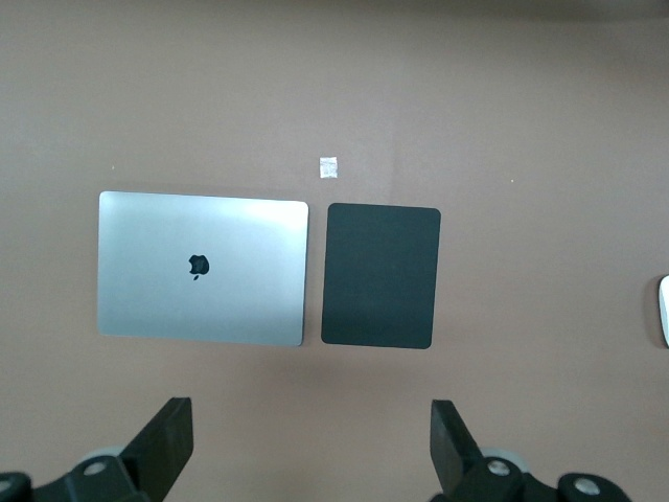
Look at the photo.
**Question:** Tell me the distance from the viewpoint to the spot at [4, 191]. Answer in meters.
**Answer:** 0.592 meters

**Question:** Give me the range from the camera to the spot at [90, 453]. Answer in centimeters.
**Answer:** 61.8 centimeters

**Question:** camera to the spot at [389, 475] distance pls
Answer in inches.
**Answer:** 24.2 inches

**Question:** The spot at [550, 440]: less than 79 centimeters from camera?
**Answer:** Yes

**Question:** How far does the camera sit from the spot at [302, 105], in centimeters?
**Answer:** 57.7 centimeters

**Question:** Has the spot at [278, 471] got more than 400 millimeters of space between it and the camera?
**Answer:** Yes

